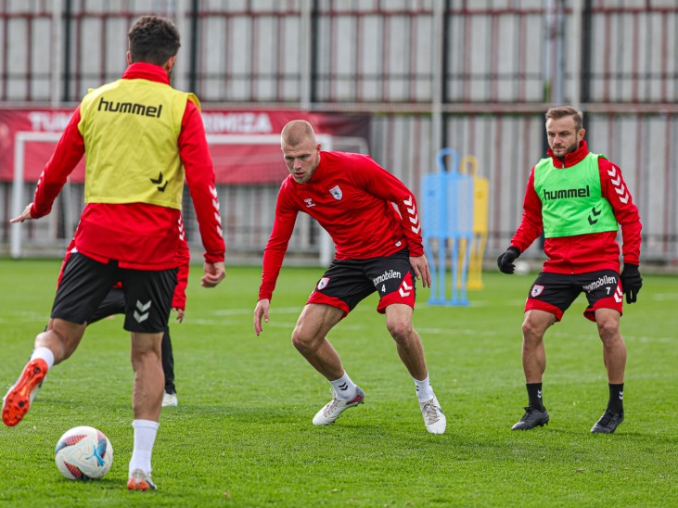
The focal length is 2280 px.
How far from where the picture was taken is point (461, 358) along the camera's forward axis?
20.3m

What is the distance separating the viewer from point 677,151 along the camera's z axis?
55180 mm

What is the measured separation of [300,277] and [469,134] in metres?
14.3

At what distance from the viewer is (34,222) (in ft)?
199

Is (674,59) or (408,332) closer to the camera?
(408,332)

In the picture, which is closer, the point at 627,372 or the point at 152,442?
the point at 152,442

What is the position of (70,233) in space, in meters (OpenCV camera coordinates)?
(-6.76, -0.52, 57.26)

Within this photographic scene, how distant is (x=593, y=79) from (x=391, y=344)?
34498mm

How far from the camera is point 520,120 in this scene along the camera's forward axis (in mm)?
56607

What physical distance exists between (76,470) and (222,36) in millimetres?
50949

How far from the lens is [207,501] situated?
9.21 meters

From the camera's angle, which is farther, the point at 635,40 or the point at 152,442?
the point at 635,40

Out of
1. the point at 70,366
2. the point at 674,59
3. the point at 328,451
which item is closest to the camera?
the point at 328,451

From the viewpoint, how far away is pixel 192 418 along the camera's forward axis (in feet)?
44.0

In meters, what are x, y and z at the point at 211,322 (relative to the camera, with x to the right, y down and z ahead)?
(-1.47, 0.79, 26.29)

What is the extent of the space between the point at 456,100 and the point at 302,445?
46.2 metres

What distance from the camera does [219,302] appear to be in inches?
1253

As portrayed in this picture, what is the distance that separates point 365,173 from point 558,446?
2069mm

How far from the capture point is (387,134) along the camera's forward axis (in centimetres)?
5841

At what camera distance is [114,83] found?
973 cm

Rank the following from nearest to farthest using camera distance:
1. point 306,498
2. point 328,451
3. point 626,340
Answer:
point 306,498 → point 328,451 → point 626,340

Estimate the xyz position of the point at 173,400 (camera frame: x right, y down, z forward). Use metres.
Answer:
(-1.05, 0.93, 14.47)

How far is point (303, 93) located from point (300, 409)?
145ft
